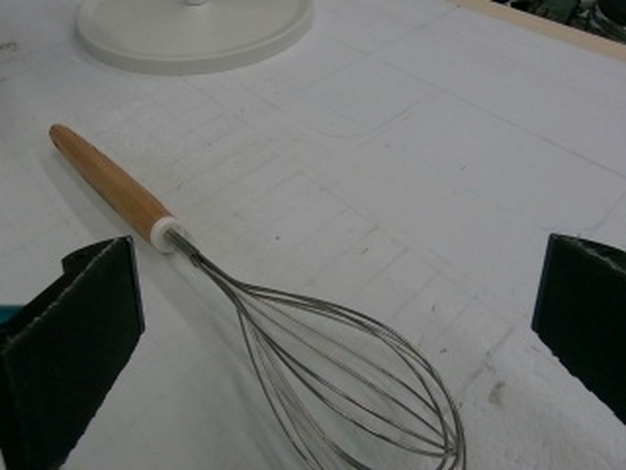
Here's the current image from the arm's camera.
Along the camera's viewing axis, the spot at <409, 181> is 243 millimetres out.
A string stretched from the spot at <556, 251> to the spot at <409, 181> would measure 158 millimetres.
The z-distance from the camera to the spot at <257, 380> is 169 millimetres.
